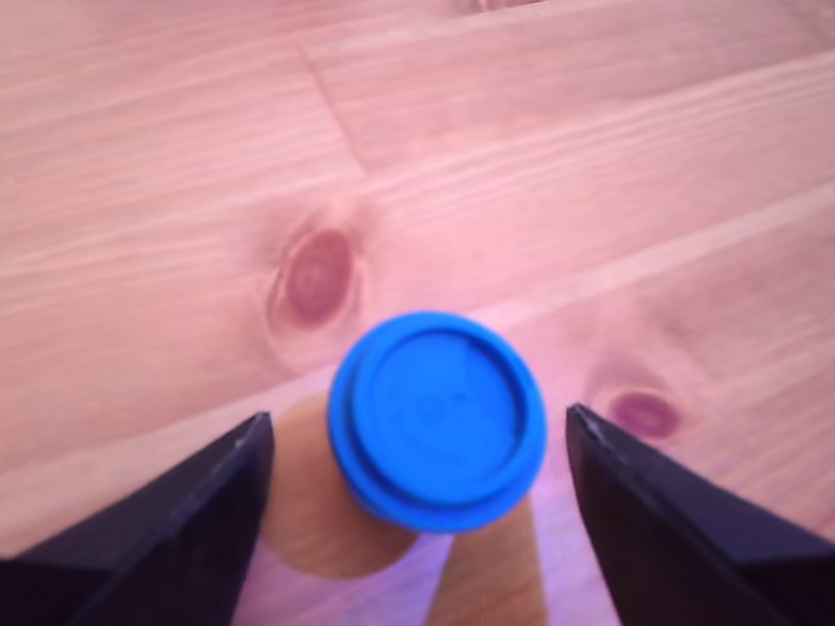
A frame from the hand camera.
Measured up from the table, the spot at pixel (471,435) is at 4.0 centimeters.
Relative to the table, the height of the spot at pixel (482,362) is 4.0 centimeters.
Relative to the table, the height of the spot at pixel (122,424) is 0.0 centimeters.
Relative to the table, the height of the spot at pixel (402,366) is 4.0 centimeters.
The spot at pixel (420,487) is 4.2 centimeters above the table.
